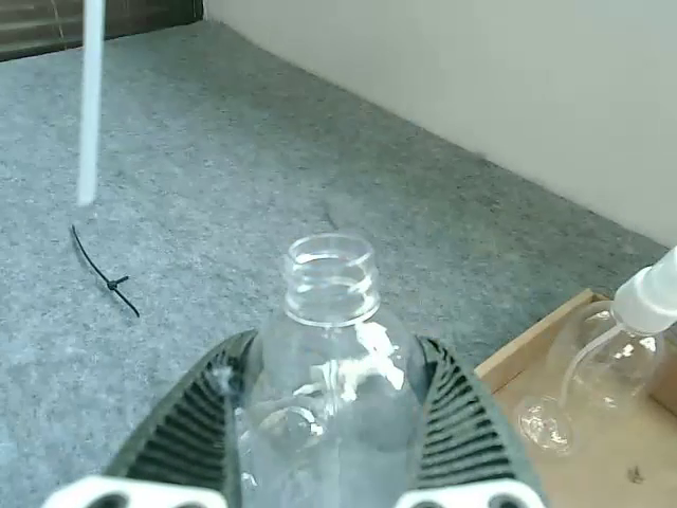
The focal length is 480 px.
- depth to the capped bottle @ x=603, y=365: 21.7cm
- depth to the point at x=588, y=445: 26.3cm
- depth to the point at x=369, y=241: 37.1cm
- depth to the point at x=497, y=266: 36.5cm
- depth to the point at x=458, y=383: 10.3cm
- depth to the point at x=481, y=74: 44.9cm
